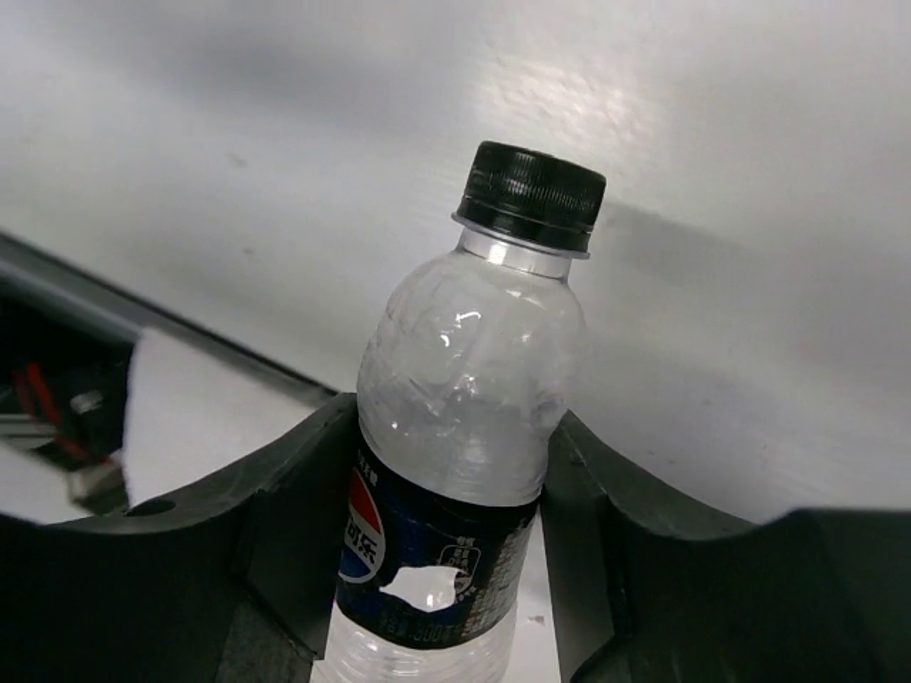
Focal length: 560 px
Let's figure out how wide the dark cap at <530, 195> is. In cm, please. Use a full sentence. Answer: The physical width of the dark cap at <530, 195> comes out to 1.6 centimeters.
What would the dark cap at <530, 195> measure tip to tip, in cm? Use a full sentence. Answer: At full length, the dark cap at <530, 195> measures close to 2.6 centimeters.
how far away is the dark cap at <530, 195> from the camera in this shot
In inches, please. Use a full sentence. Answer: Looking through the camera, the dark cap at <530, 195> is about 4.1 inches away.
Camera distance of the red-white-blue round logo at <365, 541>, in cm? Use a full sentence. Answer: Along the camera's viewing axis, the red-white-blue round logo at <365, 541> is 11.9 centimeters out.
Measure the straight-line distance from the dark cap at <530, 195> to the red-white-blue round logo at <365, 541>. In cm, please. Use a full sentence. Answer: The segment joining the dark cap at <530, 195> and the red-white-blue round logo at <365, 541> has a length of 7.9 centimeters.
